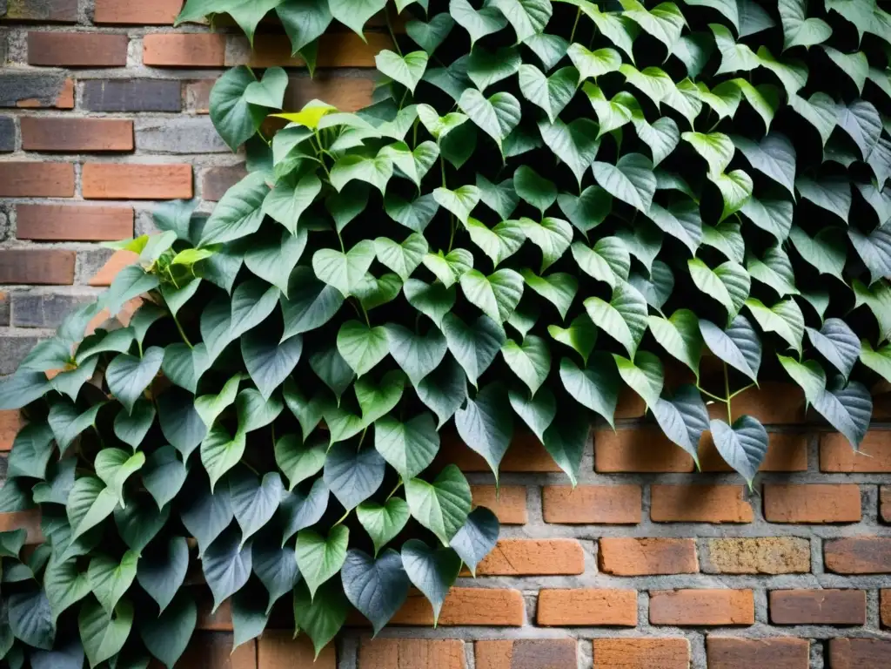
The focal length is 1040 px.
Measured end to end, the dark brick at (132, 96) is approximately 0.20 m.
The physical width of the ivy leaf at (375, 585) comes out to 0.11 m.
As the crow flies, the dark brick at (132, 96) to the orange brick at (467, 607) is 1.18 m.
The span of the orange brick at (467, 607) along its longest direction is 0.24 m.
